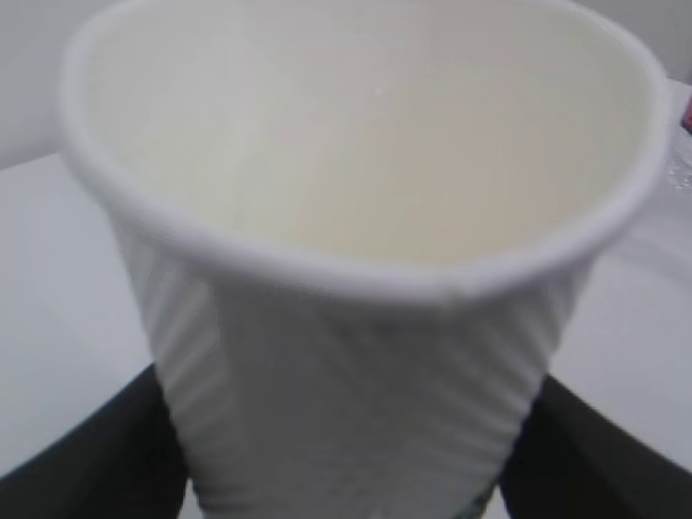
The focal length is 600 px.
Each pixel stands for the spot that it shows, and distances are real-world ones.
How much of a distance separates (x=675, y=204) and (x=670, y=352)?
16.9 cm

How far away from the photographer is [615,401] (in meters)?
0.301

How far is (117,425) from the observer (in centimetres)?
9.1

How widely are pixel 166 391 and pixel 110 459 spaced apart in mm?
21

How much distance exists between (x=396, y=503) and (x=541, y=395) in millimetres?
33

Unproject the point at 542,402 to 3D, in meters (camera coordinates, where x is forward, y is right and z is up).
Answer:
(0.098, 0.031, -0.023)

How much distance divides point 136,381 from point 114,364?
0.648 ft

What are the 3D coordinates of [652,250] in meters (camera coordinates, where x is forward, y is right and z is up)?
(0.404, 0.202, 0.006)

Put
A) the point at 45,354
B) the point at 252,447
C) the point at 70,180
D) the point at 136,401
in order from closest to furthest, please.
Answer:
the point at 252,447, the point at 136,401, the point at 45,354, the point at 70,180

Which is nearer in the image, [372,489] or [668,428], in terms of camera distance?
[372,489]

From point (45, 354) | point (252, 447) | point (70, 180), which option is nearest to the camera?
point (252, 447)

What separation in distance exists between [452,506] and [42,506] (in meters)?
0.054

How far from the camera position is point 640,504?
0.072 meters

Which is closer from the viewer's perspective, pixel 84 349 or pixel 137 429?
pixel 137 429

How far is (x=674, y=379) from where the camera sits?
0.315 metres

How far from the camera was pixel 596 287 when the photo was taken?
37.1 centimetres

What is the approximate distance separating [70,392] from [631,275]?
326 millimetres

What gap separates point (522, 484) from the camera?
0.345 ft

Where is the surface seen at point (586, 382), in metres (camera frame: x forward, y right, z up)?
(0.310, 0.121, -0.062)

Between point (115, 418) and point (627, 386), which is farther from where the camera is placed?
point (627, 386)

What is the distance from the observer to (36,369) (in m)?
0.280

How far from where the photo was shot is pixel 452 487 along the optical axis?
84 mm

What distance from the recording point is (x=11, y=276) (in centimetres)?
32.6
